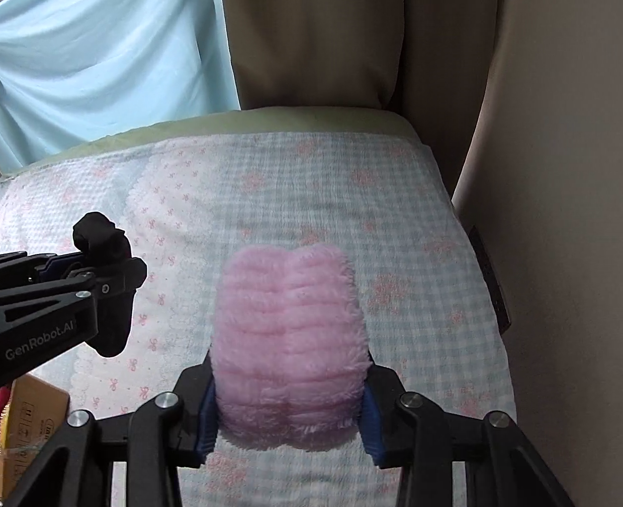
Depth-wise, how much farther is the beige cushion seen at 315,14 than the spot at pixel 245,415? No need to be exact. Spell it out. Thirty-seven centimetres.
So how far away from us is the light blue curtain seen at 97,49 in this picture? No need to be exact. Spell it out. Sixty centimetres.
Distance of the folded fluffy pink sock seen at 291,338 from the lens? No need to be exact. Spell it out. Nine centimetres.
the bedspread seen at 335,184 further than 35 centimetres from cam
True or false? True.
